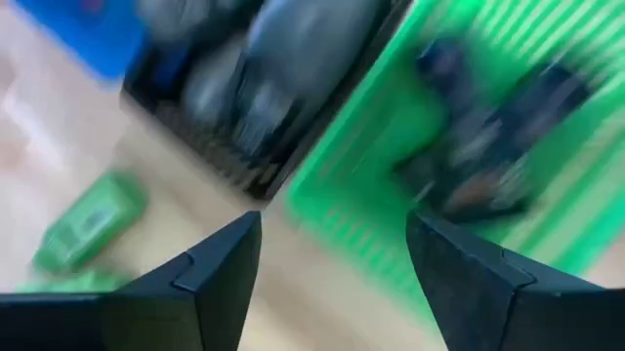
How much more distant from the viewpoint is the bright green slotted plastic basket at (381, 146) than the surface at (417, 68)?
~0.028 meters
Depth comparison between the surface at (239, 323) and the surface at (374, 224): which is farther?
the surface at (374, 224)
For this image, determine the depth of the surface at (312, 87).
~0.134 meters
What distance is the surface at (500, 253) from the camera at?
~0.072 meters
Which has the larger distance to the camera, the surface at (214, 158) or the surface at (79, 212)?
the surface at (79, 212)
